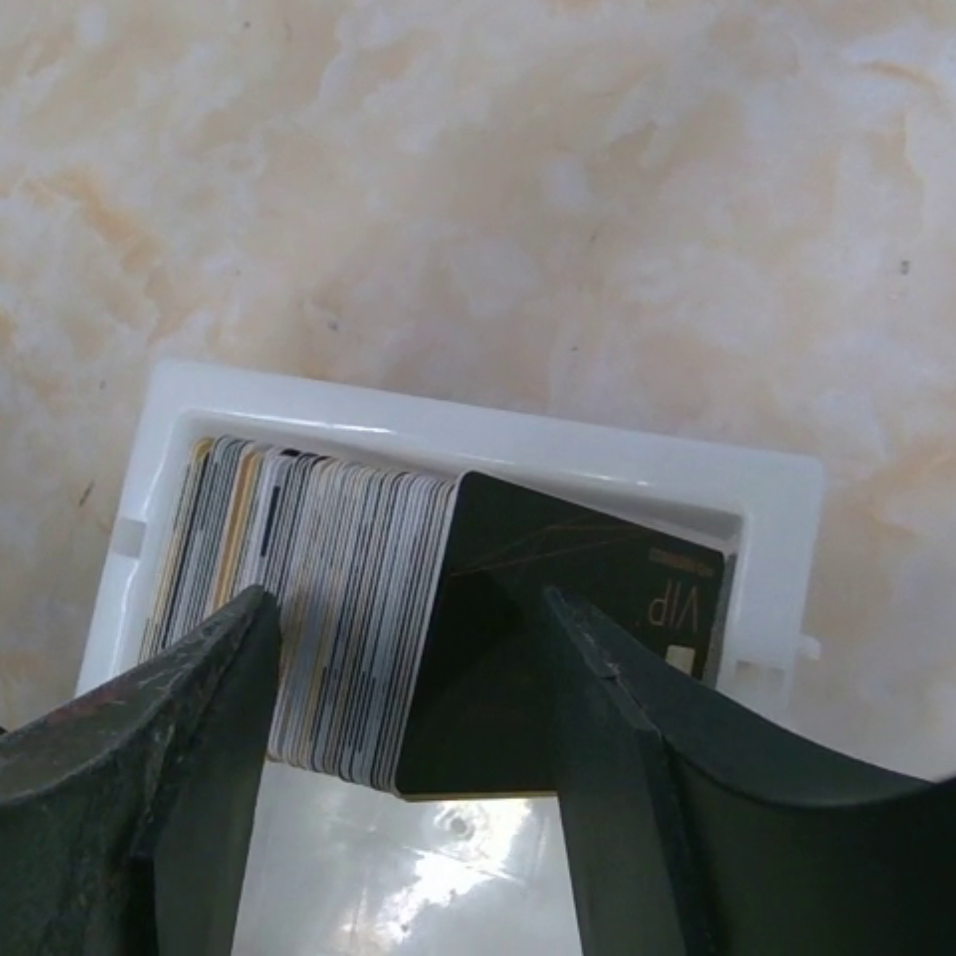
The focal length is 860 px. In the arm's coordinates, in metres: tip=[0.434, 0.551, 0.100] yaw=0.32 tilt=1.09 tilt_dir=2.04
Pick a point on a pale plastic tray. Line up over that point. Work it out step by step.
Pale plastic tray: at (383, 875)
Spot straight below the gripper: (411, 602)
Error right in the image ≈ -0.031 m
Error up in the image ≈ -0.062 m
Image right, in the arm's axes = (cos(yaw), sin(yaw)) = (cos(0.32), sin(0.32)) = (0.949, 0.315)
Image up, in the arm's axes = (-sin(yaw), cos(yaw)) = (-0.315, 0.949)
Move = error right × image right + error up × image up = -0.031 × (0.949, 0.315) + (-0.062) × (-0.315, 0.949) = (-0.010, -0.069) m
Target = tip + move = (0.434, 0.551) + (-0.010, -0.069) = (0.424, 0.482) m
Distance to move = √((-0.010)² + (-0.069)²) = 0.070 m
Lined up to begin with (within 0.02 m)? 0.070 ≥ 0.02, so no
